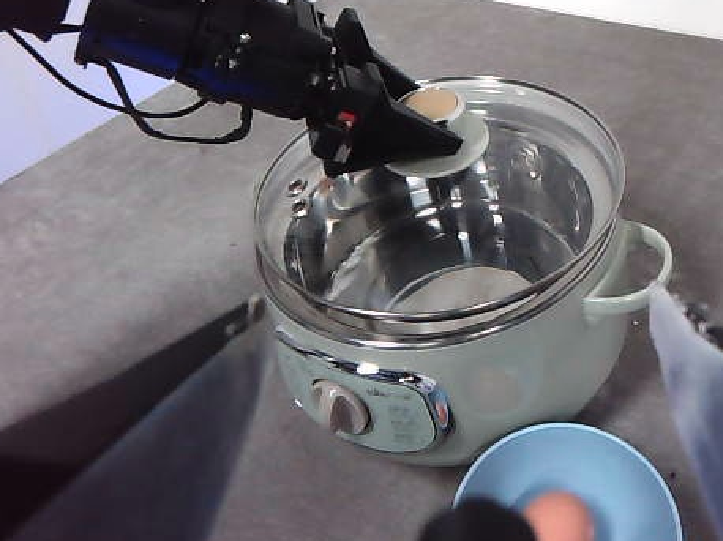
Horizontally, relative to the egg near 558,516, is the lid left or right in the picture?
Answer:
left
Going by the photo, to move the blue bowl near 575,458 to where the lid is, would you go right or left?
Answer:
left
